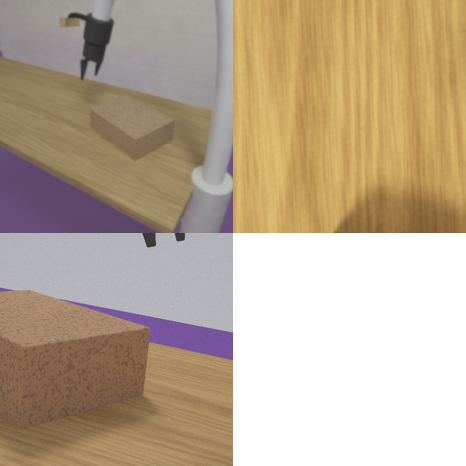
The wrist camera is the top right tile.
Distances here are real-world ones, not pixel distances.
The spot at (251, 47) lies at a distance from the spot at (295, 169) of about 9 centimetres.
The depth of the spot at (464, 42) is 28 centimetres.
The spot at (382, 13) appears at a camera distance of 28 centimetres.
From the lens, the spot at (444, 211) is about 28 centimetres away.
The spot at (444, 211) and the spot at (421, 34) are 12 centimetres apart.
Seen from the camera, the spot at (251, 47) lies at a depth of 29 centimetres.
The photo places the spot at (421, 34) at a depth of 28 centimetres.
